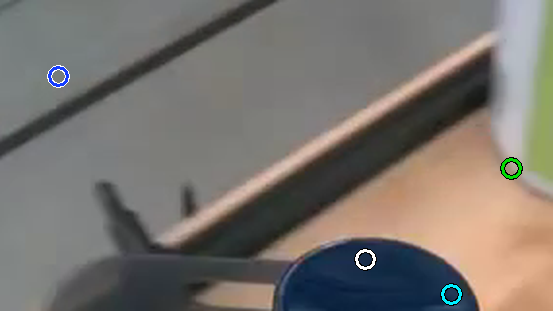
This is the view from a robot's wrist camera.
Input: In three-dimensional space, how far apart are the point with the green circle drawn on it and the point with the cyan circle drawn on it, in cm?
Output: 25
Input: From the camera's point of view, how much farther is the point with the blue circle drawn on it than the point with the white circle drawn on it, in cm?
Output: 179
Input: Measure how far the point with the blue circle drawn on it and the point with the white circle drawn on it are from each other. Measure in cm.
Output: 191
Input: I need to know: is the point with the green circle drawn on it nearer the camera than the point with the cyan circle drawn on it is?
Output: no
